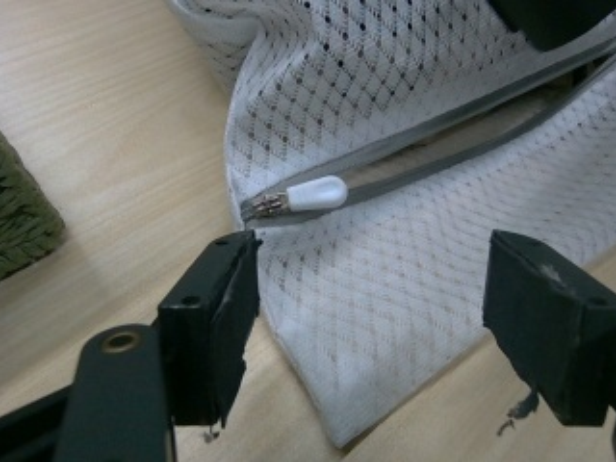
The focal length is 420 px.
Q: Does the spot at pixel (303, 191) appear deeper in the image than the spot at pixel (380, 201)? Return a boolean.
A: false
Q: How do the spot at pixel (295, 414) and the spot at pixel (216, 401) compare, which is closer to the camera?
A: the spot at pixel (216, 401)
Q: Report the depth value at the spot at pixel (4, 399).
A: ~121mm
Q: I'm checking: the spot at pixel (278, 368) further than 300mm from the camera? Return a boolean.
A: false
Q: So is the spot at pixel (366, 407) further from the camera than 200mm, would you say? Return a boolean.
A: false
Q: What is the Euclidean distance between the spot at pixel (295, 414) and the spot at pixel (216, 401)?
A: ~56mm
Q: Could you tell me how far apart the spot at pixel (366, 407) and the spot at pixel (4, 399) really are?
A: ~100mm
